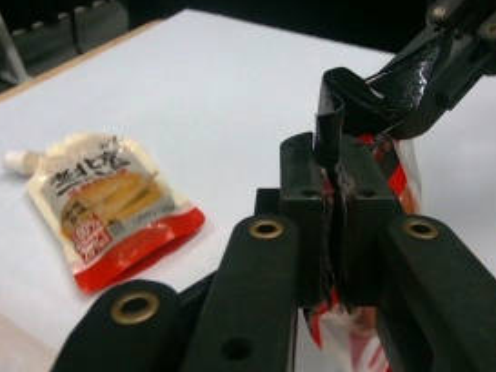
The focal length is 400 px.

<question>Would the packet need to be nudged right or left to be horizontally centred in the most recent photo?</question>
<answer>Right</answer>
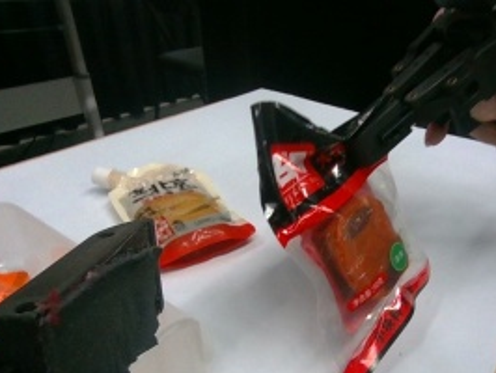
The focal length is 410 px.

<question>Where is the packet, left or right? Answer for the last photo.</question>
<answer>Right</answer>
